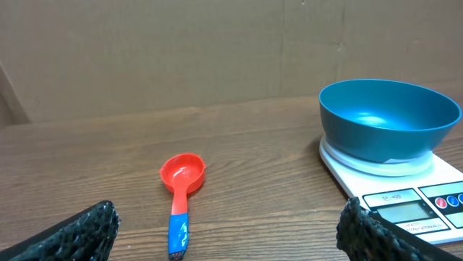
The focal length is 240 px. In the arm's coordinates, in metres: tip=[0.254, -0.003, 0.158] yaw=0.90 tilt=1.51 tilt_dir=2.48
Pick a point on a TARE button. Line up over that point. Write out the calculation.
TARE button: at (441, 203)
Going straight down, the gripper lands: below the picture
Error right in the picture ≈ 0.234 m
Error up in the picture ≈ 0.128 m
Picture right, in the arm's axes = (cos(yaw), sin(yaw)) = (cos(0.90), sin(0.90)) = (0.622, 0.783)
Picture up, in the arm's axes = (-sin(yaw), cos(yaw)) = (-0.783, 0.622)
Move = error right × picture right + error up × picture up = 0.234 × (0.622, 0.783) + 0.128 × (-0.783, 0.622) = (0.045, 0.263) m
New position = tip + move = (0.254, -0.003) + (0.045, 0.263) = (0.299, 0.260) m
Distance to move = √(0.045² + 0.263²) = 0.267 m
Lined up to begin with (within 0.02 m)? 0.267 ≥ 0.02, so no
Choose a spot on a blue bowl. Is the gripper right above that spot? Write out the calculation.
Blue bowl: at (389, 119)
Going straight down, the gripper lands: below the picture
Error right in the picture ≈ 0.250 m
Error up in the picture ≈ 0.276 m
Picture right, in the arm's axes = (cos(yaw), sin(yaw)) = (cos(0.90), sin(0.90)) = (0.622, 0.783)
Picture up, in the arm's axes = (-sin(yaw), cos(yaw)) = (-0.783, 0.622)
Move = error right × picture right + error up × picture up = 0.250 × (0.622, 0.783) + 0.276 × (-0.783, 0.622) = (-0.061, 0.367) m
New position = tip + move = (0.254, -0.003) + (-0.061, 0.367) = (0.193, 0.364) m
Distance to move = √((-0.061)² + 0.367²) = 0.372 m
Lined up (within 0.02 m)? 0.372 ≥ 0.02, so no
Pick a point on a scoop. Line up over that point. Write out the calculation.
Scoop: at (182, 170)
Going straight down, the gripper lands: below the picture
Error right in the picture ≈ -0.088 m
Error up in the picture ≈ 0.223 m
Picture right, in the arm's axes = (cos(yaw), sin(yaw)) = (cos(0.90), sin(0.90)) = (0.622, 0.783)
Picture up, in the arm's axes = (-sin(yaw), cos(yaw)) = (-0.783, 0.622)
Move = error right × picture right + error up × picture up = -0.088 × (0.622, 0.783) + 0.223 × (-0.783, 0.622) = (-0.229, 0.070) m
New position = tip + move = (0.254, -0.003) + (-0.229, 0.070) = (0.025, 0.067) m
Distance to move = √((-0.229)² + 0.070²) = 0.239 m
Lined up to begin with (within 0.02 m)? 0.239 ≥ 0.02, so no
